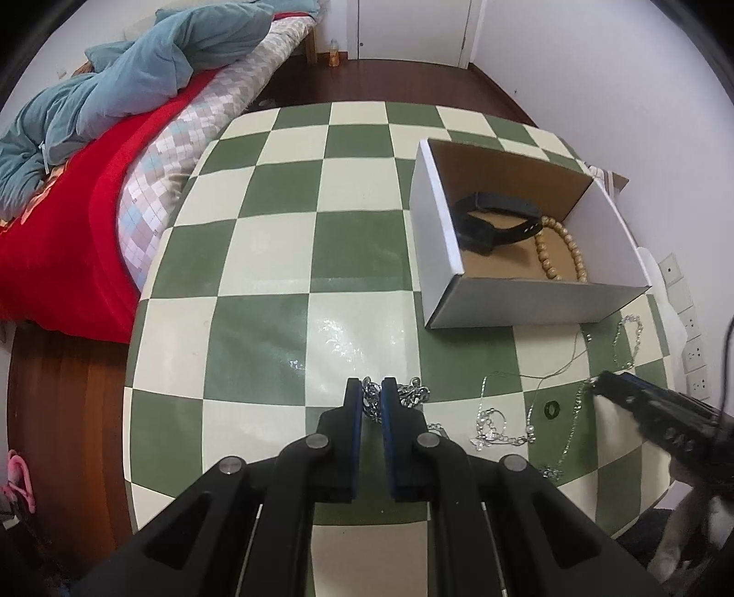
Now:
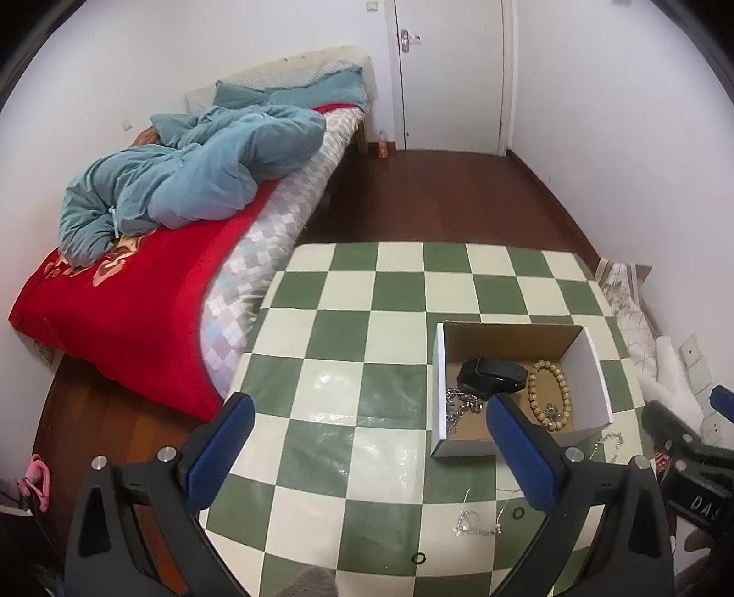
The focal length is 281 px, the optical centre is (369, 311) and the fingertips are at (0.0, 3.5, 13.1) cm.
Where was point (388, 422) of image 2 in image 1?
[357, 282]
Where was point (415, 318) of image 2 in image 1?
[382, 164]
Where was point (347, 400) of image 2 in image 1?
[297, 259]
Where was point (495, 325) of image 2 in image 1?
[493, 151]
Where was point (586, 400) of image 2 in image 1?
[608, 261]
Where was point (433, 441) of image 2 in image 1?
[429, 300]
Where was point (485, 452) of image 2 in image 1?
[502, 319]
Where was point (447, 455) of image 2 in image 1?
[449, 325]
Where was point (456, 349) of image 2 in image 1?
[448, 171]
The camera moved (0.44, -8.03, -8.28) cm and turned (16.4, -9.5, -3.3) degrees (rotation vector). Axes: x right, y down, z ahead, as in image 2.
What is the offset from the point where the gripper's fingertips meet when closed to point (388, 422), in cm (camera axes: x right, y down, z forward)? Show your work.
In image 1: (357, 282)
Lens distortion: too large to triangulate
Depth ≈ 28.6 cm
Right of the camera ≈ 2.0 cm
Down from the camera ≈ 11.9 cm
From the fingertips = (right, down, depth) - fingertips = (2.0, 11.9, 28.6) - (0.0, 3.5, 13.1) = (2.0, 8.4, 15.5) cm
Is that point where the fingertips would close? no
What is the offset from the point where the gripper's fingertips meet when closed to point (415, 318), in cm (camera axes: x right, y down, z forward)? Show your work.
In image 1: (382, 164)
Lens distortion: too large to triangulate
Depth ≈ 37.2 cm
Right of the camera ≈ 6.2 cm
Down from the camera ≈ 0.8 cm
From the fingertips = (right, down, depth) - fingertips = (6.2, 0.8, 37.2) - (0.0, 3.5, 13.1) = (6.2, -2.7, 24.1) cm
Is that point where the fingertips would close? no
